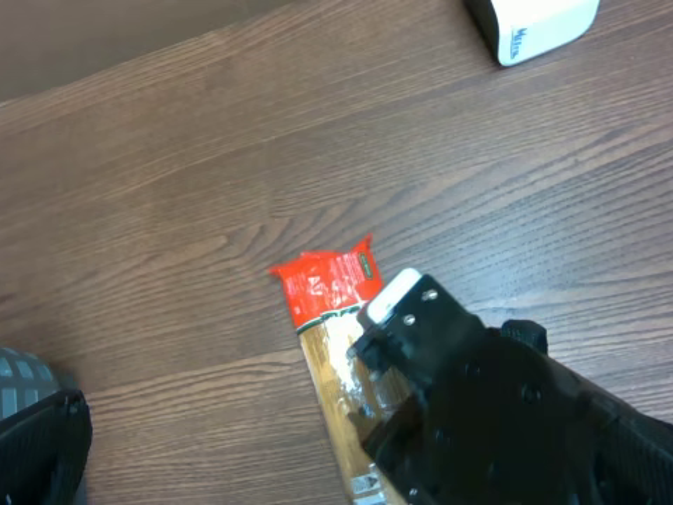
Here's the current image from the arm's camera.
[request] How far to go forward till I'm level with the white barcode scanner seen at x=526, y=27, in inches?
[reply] 14.4 inches
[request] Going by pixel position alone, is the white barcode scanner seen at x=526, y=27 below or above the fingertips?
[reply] above
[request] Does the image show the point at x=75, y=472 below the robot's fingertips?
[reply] yes
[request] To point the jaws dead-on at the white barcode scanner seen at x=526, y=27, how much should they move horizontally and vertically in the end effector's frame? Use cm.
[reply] right by 17.6 centimetres; up by 7.6 centimetres
